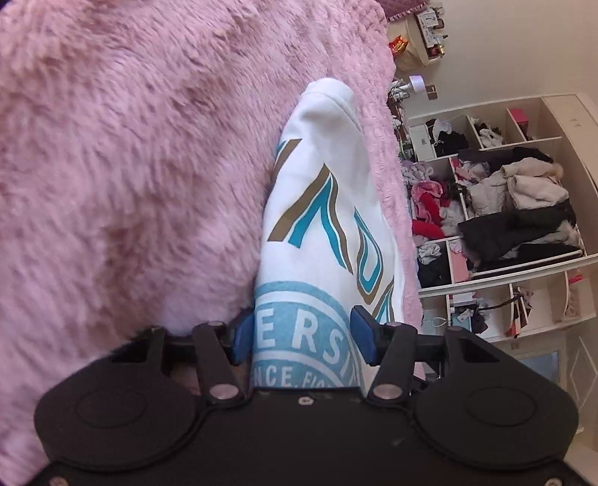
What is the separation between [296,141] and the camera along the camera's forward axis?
6.21 inches

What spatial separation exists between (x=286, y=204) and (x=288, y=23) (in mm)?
199

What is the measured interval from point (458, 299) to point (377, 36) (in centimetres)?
173.5

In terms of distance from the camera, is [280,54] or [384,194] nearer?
[280,54]

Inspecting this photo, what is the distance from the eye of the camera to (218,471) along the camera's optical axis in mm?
36

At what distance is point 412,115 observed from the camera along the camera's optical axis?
226.6 centimetres

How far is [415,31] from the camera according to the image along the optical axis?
4.427 feet

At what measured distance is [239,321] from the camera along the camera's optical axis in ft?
0.363

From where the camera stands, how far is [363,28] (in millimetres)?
928

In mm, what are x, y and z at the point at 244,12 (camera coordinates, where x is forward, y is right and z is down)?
(135, -41, -155)

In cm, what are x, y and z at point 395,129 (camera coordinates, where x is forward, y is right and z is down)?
(116.9, 40.9, -53.0)

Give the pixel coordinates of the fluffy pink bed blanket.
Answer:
(131,180)

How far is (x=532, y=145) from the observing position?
1.740m

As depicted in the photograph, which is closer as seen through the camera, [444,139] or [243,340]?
[243,340]

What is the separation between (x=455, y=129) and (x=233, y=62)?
2.808 m

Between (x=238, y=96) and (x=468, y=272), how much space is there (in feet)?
6.498

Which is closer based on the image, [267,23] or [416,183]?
[267,23]

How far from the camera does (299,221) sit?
0.448ft
